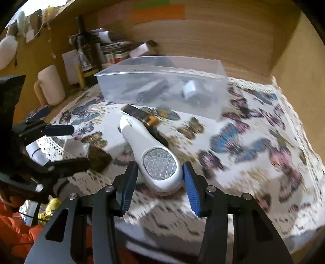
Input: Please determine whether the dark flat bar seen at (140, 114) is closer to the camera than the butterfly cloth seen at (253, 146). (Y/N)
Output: N
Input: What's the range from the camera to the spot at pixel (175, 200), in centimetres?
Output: Roughly 11.2 cm.
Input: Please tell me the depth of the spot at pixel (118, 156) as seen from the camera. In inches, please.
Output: It's about 6.3 in away.
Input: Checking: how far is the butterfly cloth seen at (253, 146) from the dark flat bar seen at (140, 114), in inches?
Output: Straight line: 7.1 in.
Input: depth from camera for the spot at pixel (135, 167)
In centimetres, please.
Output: The depth is 11.0 cm.
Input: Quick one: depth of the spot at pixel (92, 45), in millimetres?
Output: Roughly 290 mm.
